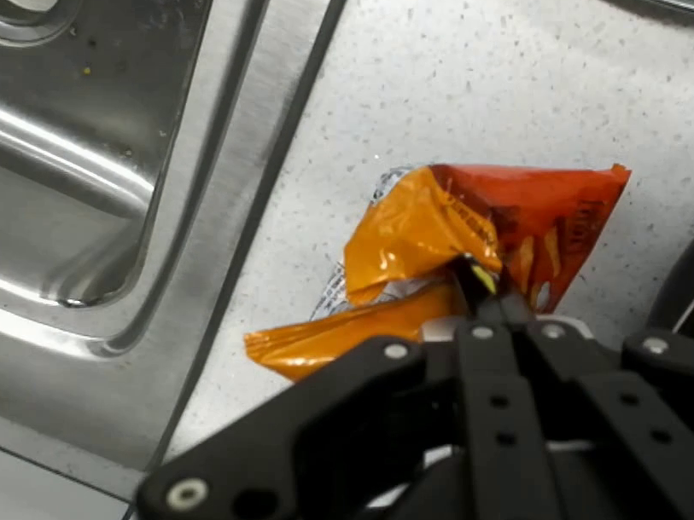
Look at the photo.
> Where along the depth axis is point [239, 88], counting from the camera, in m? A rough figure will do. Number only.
0.27
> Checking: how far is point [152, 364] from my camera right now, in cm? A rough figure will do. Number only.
36
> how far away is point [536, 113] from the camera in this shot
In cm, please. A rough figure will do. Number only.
25
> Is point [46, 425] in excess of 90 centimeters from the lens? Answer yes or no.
no
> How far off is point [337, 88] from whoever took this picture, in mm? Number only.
260
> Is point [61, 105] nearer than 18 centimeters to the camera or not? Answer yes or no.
no
